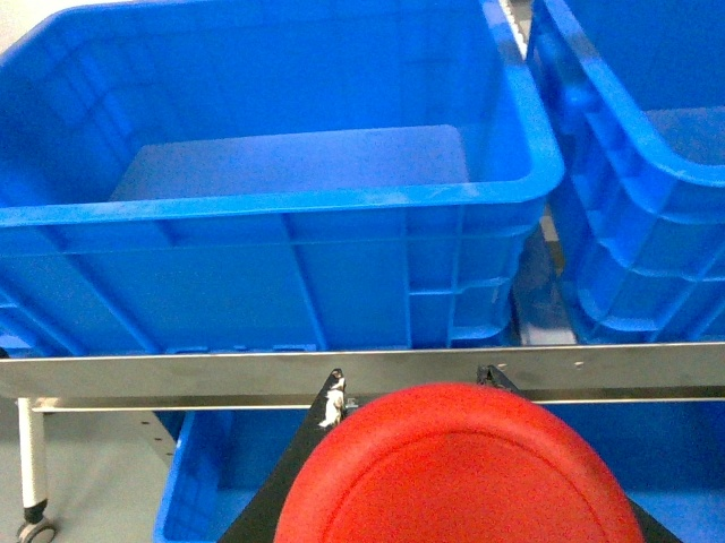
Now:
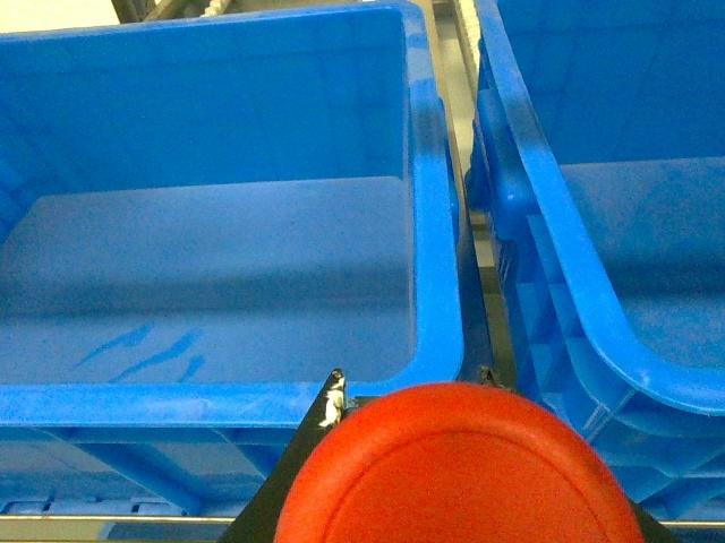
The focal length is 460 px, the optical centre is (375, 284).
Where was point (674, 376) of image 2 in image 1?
[701, 170]
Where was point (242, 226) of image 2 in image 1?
[323, 165]
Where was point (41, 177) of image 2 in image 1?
[147, 127]
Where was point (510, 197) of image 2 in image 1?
[573, 99]
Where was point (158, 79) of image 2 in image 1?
[262, 38]
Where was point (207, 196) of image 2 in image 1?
[289, 142]
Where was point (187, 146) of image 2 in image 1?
[276, 98]
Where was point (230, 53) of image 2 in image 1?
[326, 15]
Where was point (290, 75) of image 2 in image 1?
[373, 33]
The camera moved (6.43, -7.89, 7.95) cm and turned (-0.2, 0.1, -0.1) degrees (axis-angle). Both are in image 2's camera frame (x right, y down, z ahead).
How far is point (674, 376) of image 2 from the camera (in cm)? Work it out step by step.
Match in image 1: (701, 170)
Lens distortion: small
Without the rotation = (701, 170) rotated by (0.2, -0.1, 0.1) degrees = (700, 169)
Disparity in y = 169 - 376 = -207 px
Pixels from centre = 169 - 284 = -115 px
Depth = (focal length · move down - pixels from centre · move ahead) / disparity = (460 · (-7.89) - (-115) · 7.95) / (-207) = (-3629.4 - (-914.25)) / (-207) = -2715.15 / (-207) = 13.1 cm
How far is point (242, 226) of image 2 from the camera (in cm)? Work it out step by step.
Match in image 1: (323, 165)
Lens distortion: small
Without the rotation = (323, 165) rotated by (0.2, -0.1, 0.1) degrees = (322, 163)
Disparity in x = 322 - 242 = 80 px
Pixels from centre = 322 - 375 = -53 px
Depth = (focal length · move right - pixels from centre · move ahead) / disparity = (460 · 6.43 - (-53) · 7.95) / 80 = (2957.8 - (-421.35)) / 80 = 3379.15 / 80 = 42.2 cm
